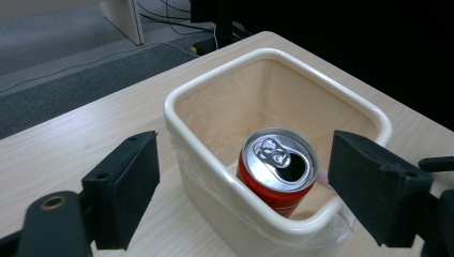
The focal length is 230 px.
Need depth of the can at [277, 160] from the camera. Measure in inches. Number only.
6.4
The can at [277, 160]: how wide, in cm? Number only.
5.3
